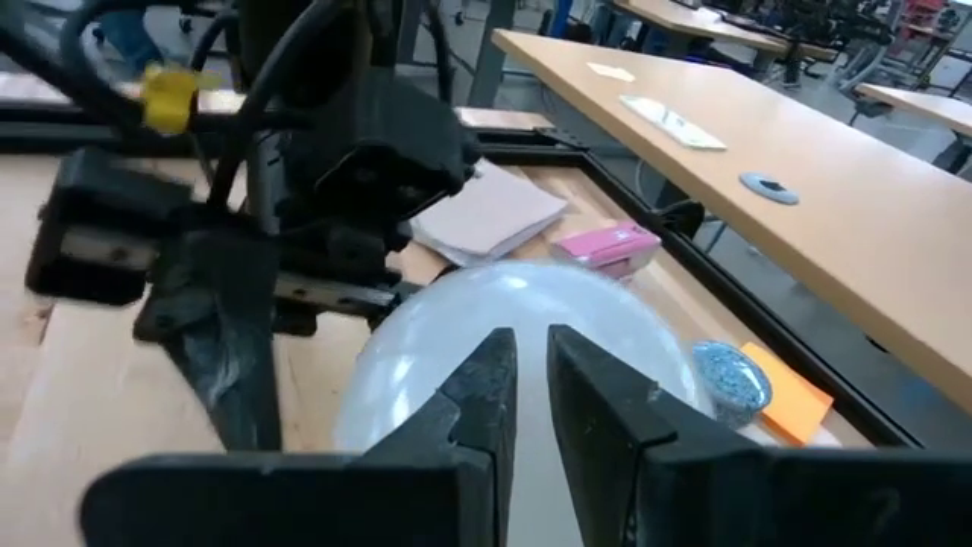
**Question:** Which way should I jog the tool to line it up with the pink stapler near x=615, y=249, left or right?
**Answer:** right

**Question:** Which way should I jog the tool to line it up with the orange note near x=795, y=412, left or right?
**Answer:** right

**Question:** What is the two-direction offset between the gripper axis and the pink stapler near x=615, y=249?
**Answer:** 0.09 metres right; 0.06 metres down

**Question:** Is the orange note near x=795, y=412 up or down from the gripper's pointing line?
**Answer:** down

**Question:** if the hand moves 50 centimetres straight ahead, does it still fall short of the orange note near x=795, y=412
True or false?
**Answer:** false

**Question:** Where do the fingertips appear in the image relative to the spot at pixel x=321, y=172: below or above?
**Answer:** below

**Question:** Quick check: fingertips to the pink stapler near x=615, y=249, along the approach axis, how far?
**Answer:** 0.27 metres

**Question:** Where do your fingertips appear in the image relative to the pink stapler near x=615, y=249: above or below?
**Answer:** below

